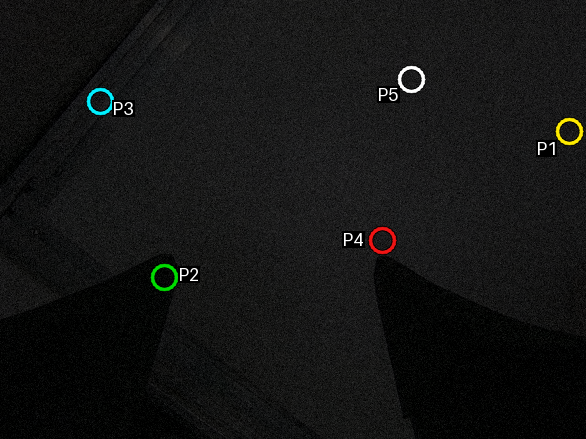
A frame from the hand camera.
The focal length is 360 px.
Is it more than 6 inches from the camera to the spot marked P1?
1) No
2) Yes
2) Yes
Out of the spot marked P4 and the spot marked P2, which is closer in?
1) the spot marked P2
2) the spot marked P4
1) the spot marked P2
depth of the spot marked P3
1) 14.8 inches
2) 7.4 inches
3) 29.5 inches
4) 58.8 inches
1) 14.8 inches
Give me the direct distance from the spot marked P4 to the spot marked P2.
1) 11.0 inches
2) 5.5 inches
1) 11.0 inches
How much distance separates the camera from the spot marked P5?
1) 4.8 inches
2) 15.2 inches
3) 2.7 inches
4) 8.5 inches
2) 15.2 inches
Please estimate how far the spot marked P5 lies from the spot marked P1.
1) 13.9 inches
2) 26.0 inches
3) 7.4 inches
3) 7.4 inches
